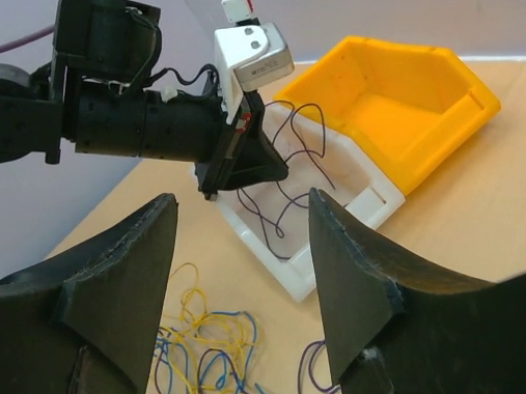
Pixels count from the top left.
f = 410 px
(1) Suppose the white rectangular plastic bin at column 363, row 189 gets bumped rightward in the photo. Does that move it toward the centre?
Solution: no
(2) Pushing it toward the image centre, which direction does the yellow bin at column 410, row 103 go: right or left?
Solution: left
